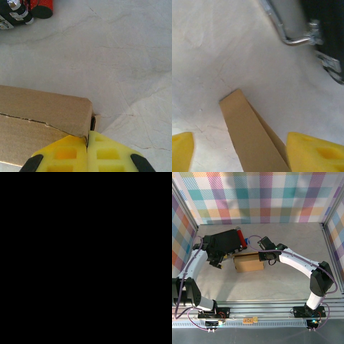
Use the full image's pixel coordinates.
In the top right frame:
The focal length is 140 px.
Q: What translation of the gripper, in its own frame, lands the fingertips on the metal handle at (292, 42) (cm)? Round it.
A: right by 7; up by 4; forward by 13
